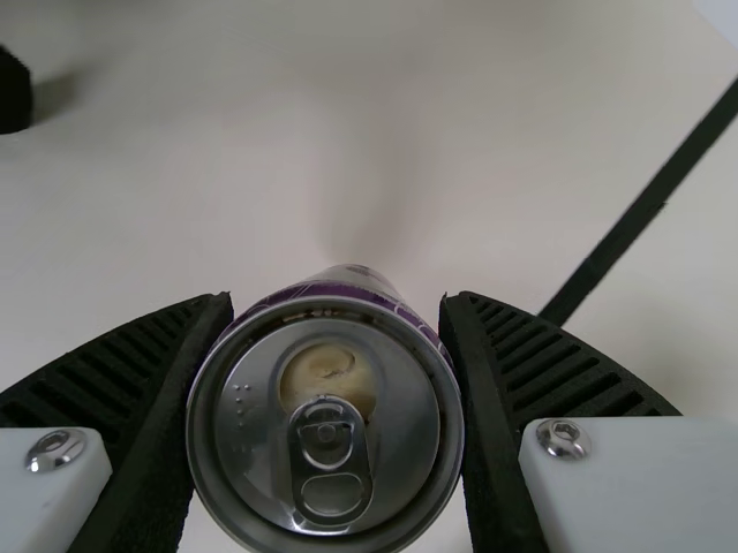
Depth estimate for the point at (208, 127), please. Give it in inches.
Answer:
11.6
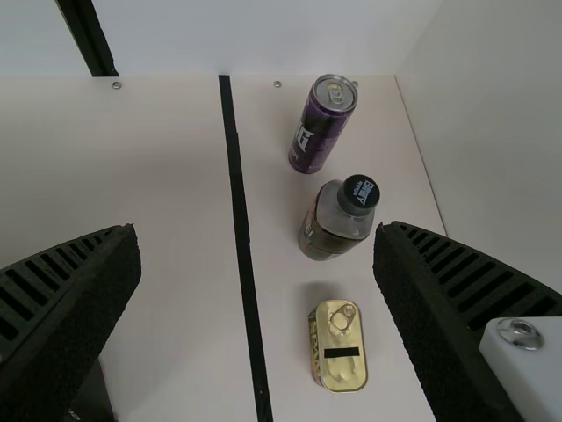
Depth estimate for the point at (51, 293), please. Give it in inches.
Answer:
3.0
